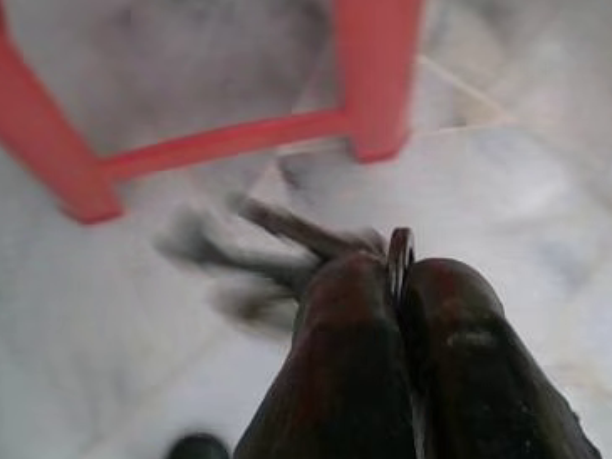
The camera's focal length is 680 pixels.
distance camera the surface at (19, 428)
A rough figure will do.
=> It's about 64 cm away.
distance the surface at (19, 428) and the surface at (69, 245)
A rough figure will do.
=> Somewhere around 18 cm.
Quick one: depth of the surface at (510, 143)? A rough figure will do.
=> Somewhere near 67 cm.
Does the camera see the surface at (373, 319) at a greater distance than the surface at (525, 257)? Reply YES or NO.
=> NO
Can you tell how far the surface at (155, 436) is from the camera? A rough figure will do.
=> Approximately 63 cm.
